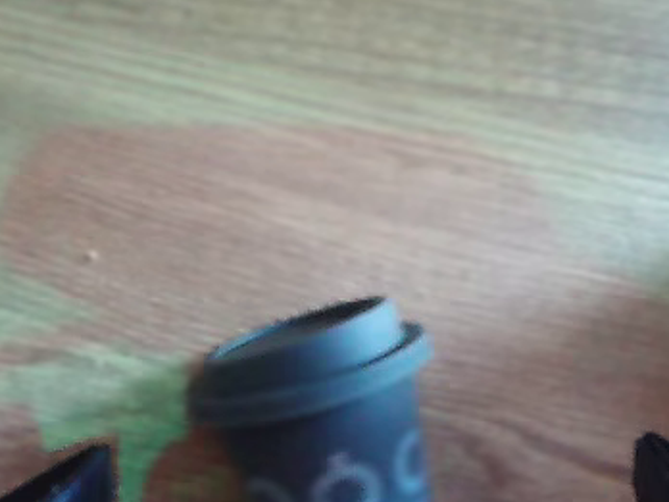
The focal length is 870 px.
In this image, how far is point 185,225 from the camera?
15.0 centimetres

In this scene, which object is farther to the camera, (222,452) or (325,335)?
(222,452)

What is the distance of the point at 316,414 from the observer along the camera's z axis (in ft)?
0.374

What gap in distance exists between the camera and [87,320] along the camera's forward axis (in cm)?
14.4

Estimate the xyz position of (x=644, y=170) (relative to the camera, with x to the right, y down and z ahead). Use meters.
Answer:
(0.058, -0.015, 0.166)

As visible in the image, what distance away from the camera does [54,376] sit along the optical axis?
5.58 inches

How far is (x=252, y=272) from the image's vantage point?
150 mm

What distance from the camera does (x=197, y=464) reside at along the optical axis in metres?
0.143

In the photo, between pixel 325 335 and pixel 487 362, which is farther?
pixel 487 362

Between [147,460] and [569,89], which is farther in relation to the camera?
[569,89]

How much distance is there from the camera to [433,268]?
156 mm

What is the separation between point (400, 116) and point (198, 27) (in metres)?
0.040

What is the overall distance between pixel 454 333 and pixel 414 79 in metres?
0.047

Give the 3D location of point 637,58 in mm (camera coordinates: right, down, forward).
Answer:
(58, -37, 170)

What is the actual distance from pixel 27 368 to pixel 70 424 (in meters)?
0.011

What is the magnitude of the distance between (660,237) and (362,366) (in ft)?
0.253

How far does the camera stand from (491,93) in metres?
0.164

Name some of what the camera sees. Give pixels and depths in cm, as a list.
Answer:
- coffee capsule [331, 460]: 11.5 cm
